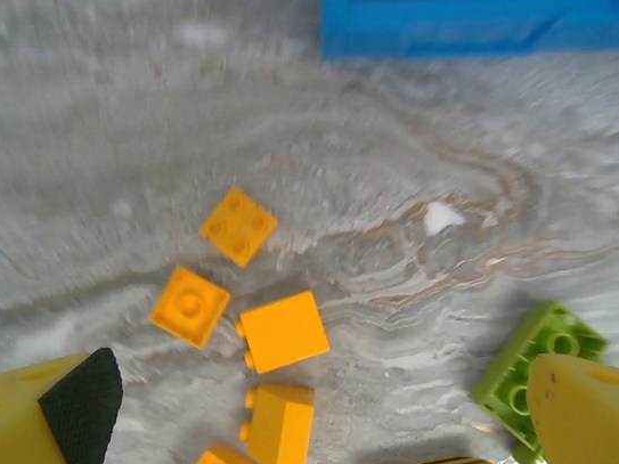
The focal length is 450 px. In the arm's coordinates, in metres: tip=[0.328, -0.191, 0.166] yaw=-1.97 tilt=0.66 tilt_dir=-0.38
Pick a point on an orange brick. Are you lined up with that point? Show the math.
Orange brick: pixel (283, 332)
Spot straight below the gripper: (324, 336)
Gap right in the image ≈ -0.021 m
Gap up in the image ≈ 0.001 m
Image right, in the arm's axes = (cos(yaw), sin(yaw)) = (cos(-1.97), sin(-1.97)) = (-0.389, -0.921)
Image up, in the arm's axes = (-sin(yaw), cos(yaw)) = (0.921, -0.389)
Move = gap right × image right + gap up × image up = -0.021 × (-0.389, -0.921) + 0.001 × (0.921, -0.389) = (0.009, 0.019) m
Target = tip + move = (0.328, -0.191) + (0.009, 0.019) = (0.337, -0.172) m
Distance to move = √(0.009² + 0.019²) = 0.021 m
Lined up (within 0.02 m)? 0.021 ≥ 0.02, so no
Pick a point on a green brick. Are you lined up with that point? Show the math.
Green brick: pixel (552, 330)
Spot straight below the gripper: (324, 336)
Gap right in the image ≈ 0.112 m
Gap up in the image ≈ 0.003 m
Image right, in the arm's axes = (cos(yaw), sin(yaw)) = (cos(-1.97), sin(-1.97)) = (-0.389, -0.921)
Image up, in the arm's axes = (-sin(yaw), cos(yaw)) = (0.921, -0.389)
Move = gap right × image right + gap up × image up = 0.112 × (-0.389, -0.921) + 0.003 × (0.921, -0.389) = (-0.041, -0.104) m
Target = tip + move = (0.328, -0.191) + (-0.041, -0.104) = (0.287, -0.295) m
Distance to move = √((-0.041)² + (-0.104)²) = 0.112 m
Lined up (within 0.02 m)? 0.112 ≥ 0.02, so no
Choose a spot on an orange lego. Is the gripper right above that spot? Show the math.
Orange lego: pixel (192, 303)
Spot straight below the gripper: (324, 336)
Gap right in the image ≈ -0.069 m
Gap up in the image ≈ 0.015 m
Image right, in the arm's axes = (cos(yaw), sin(yaw)) = (cos(-1.97), sin(-1.97)) = (-0.389, -0.921)
Image up, in the arm's axes = (-sin(yaw), cos(yaw)) = (0.921, -0.389)
Move = gap right × image right + gap up × image up = -0.069 × (-0.389, -0.921) + 0.015 × (0.921, -0.389) = (0.041, 0.058) m
Target = tip + move = (0.328, -0.191) + (0.041, 0.058) = (0.369, -0.133) m
Distance to move = √(0.041² + 0.058²) = 0.071 m
Lined up (within 0.02 m)? 0.071 ≥ 0.02, so no
